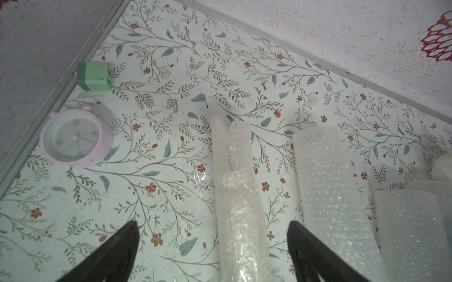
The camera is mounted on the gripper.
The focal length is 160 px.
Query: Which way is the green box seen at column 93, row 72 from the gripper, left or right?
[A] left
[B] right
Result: A
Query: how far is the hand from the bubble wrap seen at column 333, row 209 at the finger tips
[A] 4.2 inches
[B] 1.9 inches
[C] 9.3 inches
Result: C
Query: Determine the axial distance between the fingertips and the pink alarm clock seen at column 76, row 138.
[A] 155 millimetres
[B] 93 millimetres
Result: A
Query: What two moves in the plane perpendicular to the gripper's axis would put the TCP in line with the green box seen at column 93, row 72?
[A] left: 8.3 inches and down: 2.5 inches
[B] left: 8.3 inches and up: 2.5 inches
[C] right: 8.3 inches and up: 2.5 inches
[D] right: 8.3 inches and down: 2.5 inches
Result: B
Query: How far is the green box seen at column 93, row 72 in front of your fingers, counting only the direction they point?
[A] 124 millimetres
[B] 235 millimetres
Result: B
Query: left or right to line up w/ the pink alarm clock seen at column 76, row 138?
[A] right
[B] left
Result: B
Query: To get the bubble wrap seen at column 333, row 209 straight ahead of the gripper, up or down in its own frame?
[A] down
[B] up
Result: A
